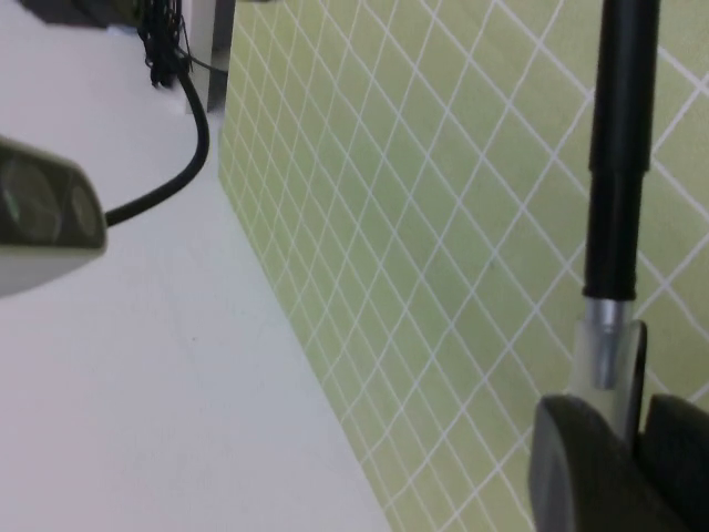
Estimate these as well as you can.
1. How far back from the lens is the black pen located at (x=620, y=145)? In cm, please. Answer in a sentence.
From the lens, the black pen located at (x=620, y=145) is about 14.3 centimetres away.
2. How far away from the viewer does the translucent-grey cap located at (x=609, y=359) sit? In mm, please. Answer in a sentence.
The estimated depth of the translucent-grey cap located at (x=609, y=359) from the camera is 136 millimetres.
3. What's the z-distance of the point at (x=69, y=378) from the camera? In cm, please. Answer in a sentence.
The point at (x=69, y=378) is at a depth of 62.3 centimetres.
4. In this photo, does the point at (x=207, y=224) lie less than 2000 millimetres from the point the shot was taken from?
Yes
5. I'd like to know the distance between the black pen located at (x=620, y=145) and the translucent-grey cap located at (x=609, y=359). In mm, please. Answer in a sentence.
The distance of the black pen located at (x=620, y=145) from the translucent-grey cap located at (x=609, y=359) is about 45 millimetres.
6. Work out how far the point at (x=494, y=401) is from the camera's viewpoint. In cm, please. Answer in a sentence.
The range from the camera to the point at (x=494, y=401) is 44.0 centimetres.
